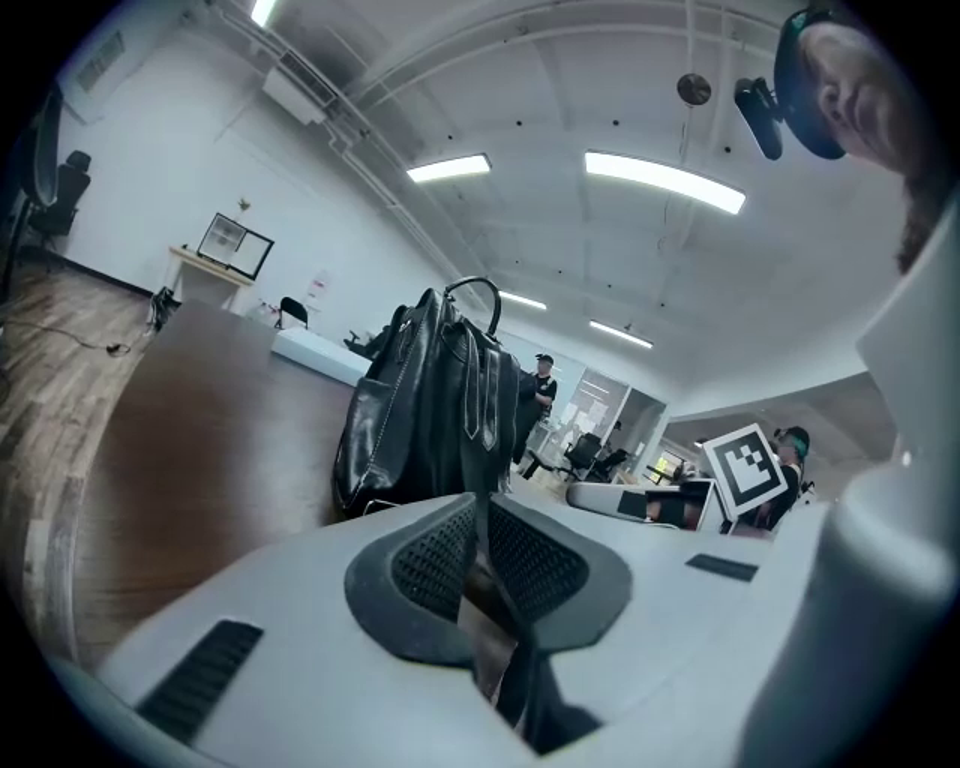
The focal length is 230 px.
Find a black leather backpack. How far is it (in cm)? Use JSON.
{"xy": [428, 404], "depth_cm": 27.3}
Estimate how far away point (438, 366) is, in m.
0.29
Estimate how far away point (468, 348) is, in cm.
32.8
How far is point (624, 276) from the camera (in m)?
3.62
